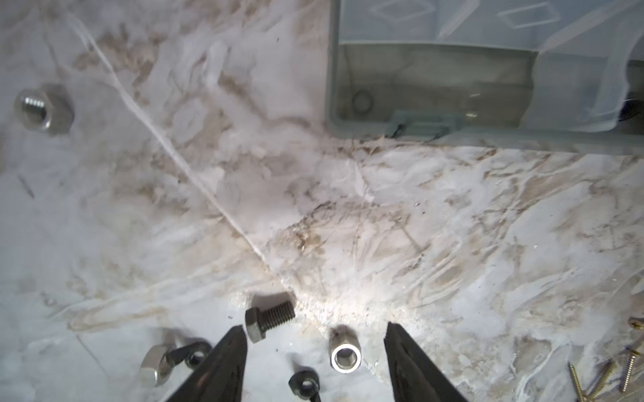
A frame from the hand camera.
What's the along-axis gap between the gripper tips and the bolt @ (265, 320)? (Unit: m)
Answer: 0.053 m
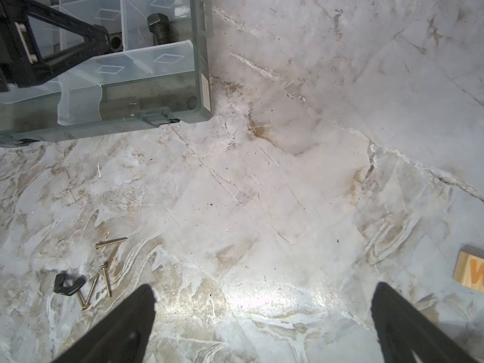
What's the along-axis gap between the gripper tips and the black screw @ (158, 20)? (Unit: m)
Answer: 0.252 m
